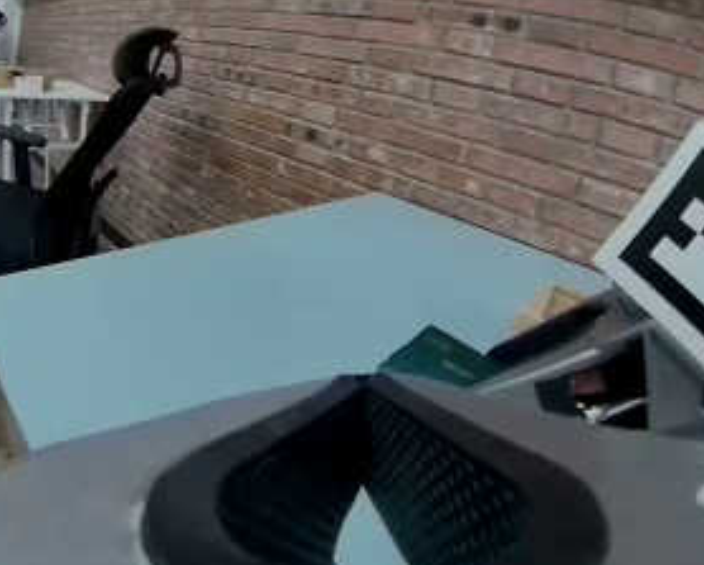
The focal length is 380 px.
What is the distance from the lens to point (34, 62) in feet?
7.570

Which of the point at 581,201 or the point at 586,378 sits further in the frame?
the point at 581,201

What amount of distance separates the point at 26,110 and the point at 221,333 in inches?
71.87

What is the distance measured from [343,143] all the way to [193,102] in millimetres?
689

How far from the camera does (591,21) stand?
54.9 centimetres

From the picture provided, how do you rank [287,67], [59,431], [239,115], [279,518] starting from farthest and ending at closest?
1. [239,115]
2. [287,67]
3. [59,431]
4. [279,518]

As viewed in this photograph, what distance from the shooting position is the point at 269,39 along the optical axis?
97.0 cm

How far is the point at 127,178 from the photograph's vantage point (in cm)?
163.3

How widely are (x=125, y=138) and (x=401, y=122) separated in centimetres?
142.8

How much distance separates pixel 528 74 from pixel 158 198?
146.8 centimetres

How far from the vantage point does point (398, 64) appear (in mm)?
794

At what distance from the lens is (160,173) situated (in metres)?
1.455

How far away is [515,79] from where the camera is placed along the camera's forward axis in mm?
671

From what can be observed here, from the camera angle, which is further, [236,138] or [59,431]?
[236,138]

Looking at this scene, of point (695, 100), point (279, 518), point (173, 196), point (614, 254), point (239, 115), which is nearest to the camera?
point (279, 518)

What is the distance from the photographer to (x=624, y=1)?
0.500 meters

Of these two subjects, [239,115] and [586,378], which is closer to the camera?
[586,378]

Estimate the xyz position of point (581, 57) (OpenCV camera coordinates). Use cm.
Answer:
(45.3, -42.2, 58.6)

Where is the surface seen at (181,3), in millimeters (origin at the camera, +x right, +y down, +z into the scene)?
(-677, -1028, 1143)

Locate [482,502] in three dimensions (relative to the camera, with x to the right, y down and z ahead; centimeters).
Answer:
(2.6, 4.6, 7.4)

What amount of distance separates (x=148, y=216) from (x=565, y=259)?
1.624 metres

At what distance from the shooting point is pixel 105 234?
1928 mm

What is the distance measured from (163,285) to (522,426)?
0.403 m
